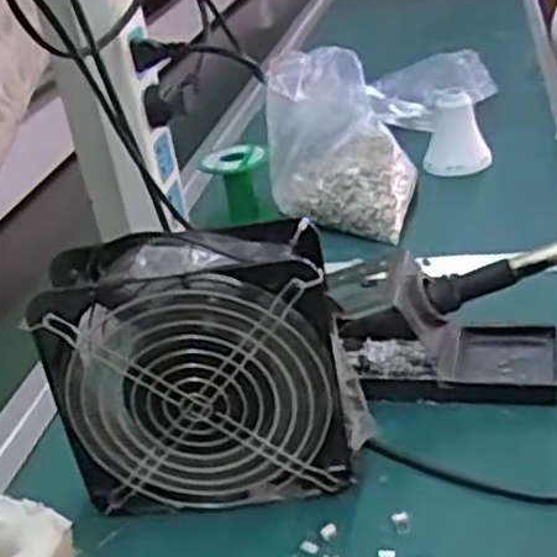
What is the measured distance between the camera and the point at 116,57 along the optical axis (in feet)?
1.959

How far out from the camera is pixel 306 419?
0.441 meters

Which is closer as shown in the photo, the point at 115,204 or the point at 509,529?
the point at 509,529

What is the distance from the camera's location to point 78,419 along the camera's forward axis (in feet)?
1.472

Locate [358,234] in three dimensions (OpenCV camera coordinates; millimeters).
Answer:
(69, -38, 734)

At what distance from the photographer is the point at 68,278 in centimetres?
46.2

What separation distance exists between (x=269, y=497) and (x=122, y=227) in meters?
0.289

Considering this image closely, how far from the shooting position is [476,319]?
1.848 ft

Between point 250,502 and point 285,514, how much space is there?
0.90 inches

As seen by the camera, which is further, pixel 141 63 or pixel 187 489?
pixel 141 63

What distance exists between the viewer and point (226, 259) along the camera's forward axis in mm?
407

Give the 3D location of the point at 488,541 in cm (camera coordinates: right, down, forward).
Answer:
(10.3, 13.0, 42.0)

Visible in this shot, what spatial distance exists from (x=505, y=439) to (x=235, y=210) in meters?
0.355

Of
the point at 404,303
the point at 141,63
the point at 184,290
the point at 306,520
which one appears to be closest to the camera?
the point at 184,290

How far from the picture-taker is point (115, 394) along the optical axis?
1.443 feet

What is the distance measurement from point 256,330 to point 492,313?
0.692 feet

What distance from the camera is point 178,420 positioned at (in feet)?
1.454

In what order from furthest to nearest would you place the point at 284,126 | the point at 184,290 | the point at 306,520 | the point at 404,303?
the point at 284,126 → the point at 404,303 → the point at 306,520 → the point at 184,290

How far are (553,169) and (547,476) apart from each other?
0.403 m

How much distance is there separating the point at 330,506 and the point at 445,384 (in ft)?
0.370

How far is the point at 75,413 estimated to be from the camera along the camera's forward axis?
0.447 meters

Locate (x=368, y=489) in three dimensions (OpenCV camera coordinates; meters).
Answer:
(0.049, 0.115, 0.463)

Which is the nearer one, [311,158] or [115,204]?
[115,204]
